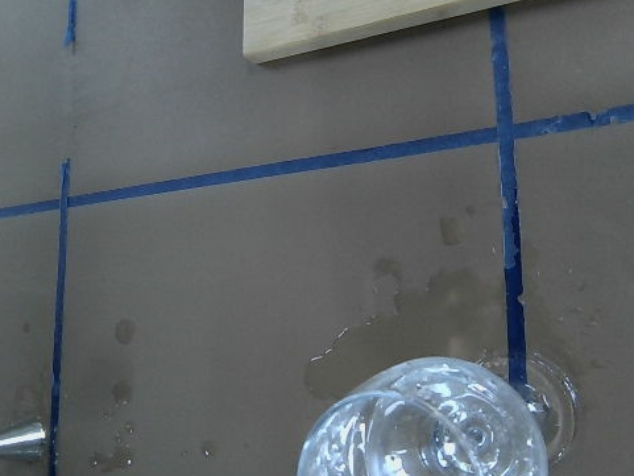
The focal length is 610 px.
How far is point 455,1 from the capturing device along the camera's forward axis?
38.8 cm

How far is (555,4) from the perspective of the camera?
373 millimetres

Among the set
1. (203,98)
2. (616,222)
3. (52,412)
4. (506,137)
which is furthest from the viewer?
(52,412)

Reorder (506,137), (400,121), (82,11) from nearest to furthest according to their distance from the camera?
(506,137), (400,121), (82,11)

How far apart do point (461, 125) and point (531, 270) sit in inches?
4.06

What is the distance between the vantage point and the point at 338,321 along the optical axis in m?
0.42

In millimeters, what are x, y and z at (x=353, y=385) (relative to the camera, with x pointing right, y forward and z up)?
(25, 404, -99)

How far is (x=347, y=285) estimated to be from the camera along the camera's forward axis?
16.40 inches

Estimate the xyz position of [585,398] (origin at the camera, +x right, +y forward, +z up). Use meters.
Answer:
(0.150, 0.336, -0.090)

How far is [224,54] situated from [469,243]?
0.840 ft

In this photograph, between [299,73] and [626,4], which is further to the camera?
[299,73]

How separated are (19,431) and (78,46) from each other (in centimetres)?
35.4

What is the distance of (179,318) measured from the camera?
1.585 feet

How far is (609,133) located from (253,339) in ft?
0.89

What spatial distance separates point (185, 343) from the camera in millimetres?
478

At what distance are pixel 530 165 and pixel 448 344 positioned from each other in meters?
0.12

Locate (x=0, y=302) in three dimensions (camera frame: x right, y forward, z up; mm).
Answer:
(-305, 594, -62)

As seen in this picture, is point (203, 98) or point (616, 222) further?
point (203, 98)

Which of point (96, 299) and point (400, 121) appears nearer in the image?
point (400, 121)

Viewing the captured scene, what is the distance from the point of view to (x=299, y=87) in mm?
457

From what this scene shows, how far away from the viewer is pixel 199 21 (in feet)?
1.69

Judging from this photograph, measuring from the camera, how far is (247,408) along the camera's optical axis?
442mm

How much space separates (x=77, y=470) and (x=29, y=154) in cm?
29.9
